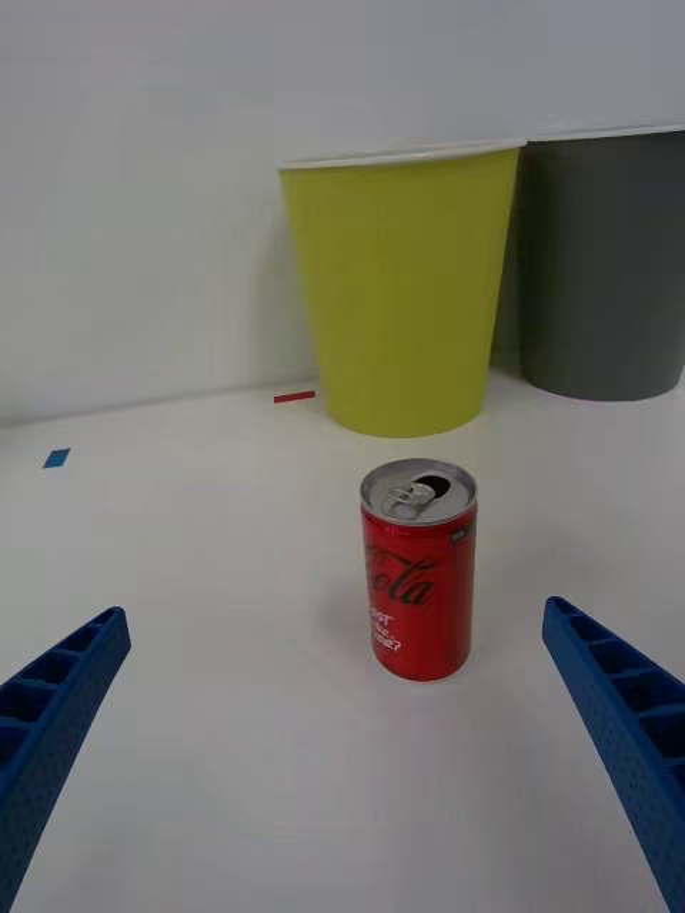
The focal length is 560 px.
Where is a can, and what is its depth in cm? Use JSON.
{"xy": [420, 534], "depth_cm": 23.4}
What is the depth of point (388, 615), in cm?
26.4
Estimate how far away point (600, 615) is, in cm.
30.8
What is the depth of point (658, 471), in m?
0.43
